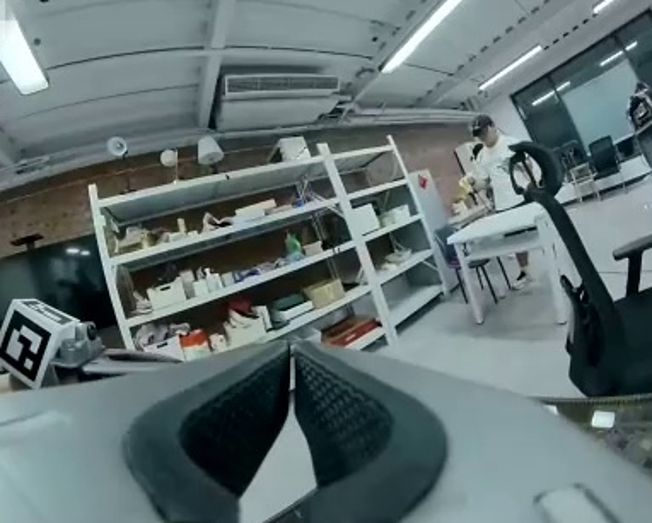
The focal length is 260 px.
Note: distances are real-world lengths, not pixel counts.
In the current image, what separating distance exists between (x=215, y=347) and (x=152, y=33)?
7.703ft

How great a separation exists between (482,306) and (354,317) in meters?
1.250

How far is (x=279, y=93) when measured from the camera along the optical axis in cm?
208.5

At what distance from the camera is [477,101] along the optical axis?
14.706 feet

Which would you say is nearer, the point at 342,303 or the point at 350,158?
the point at 342,303

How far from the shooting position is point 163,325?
1.731 meters

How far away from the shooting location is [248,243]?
8.017ft

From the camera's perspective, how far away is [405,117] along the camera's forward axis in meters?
3.579

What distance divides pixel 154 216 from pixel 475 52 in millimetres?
4777

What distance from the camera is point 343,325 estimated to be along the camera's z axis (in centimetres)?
249.4

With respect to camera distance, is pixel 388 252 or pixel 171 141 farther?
pixel 388 252

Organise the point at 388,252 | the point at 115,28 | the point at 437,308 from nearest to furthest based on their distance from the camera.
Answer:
the point at 115,28
the point at 437,308
the point at 388,252

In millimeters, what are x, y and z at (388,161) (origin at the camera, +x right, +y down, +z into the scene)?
(834, -1273, 3166)

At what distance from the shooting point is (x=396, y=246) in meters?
3.278

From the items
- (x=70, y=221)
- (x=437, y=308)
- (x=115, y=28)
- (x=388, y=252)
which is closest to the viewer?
(x=115, y=28)

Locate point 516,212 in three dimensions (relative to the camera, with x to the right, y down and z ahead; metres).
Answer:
(1.537, -0.334, 1.837)

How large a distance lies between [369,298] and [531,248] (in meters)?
1.724

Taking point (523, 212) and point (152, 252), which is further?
point (523, 212)

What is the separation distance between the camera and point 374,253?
315.6 cm

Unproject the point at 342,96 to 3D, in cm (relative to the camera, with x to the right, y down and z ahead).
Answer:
(23.7, -196.0, 270.9)

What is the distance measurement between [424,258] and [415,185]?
86.0 cm

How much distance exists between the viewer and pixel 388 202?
10.411 feet

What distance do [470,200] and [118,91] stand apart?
5.375 m
